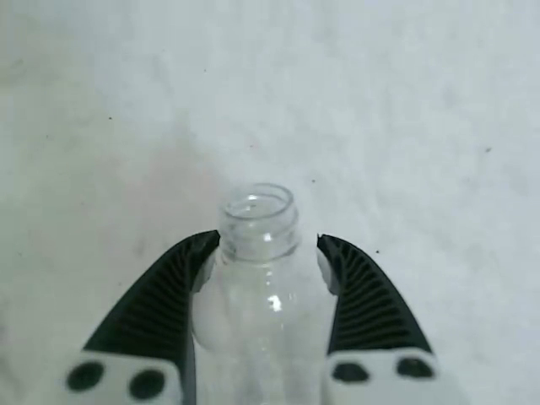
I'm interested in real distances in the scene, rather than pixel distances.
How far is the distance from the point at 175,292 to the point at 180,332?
0.014 m

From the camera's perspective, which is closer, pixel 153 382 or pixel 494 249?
pixel 153 382

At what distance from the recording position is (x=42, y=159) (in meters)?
0.155

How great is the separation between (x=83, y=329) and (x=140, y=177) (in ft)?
0.242

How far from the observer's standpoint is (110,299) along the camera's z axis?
0.541ft

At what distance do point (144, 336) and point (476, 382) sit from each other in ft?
0.477

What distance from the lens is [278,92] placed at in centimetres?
14.6

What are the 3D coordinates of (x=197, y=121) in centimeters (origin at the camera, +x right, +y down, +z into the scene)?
(-3.1, -3.2, 14.9)

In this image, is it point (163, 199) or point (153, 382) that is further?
point (163, 199)

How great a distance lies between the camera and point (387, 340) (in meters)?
0.085

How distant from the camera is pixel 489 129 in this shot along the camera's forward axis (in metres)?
0.143

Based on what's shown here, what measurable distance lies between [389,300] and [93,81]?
13.4 cm

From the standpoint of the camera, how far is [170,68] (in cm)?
14.6

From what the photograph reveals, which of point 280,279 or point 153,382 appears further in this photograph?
point 280,279

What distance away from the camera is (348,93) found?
0.473ft

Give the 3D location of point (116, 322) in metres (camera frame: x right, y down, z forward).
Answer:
(-0.036, 0.027, 0.086)

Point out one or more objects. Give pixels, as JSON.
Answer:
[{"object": "clear bottle", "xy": [257, 221]}]

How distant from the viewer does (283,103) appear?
14.6 centimetres
